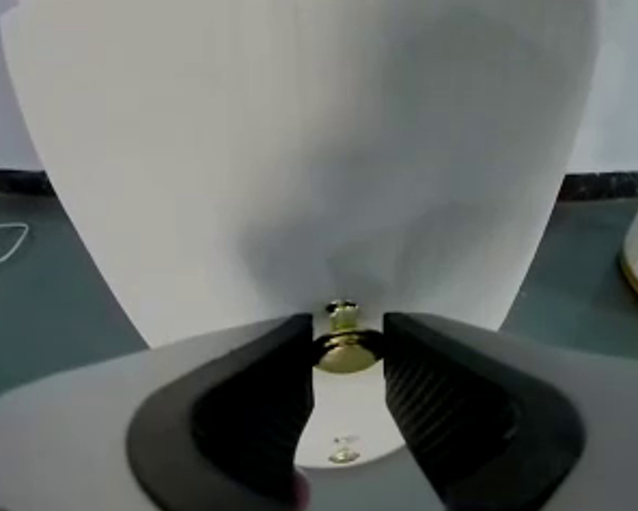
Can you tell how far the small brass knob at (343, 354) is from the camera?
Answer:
roughly 4.2 inches
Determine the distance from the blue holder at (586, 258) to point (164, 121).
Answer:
can't see any blue holder
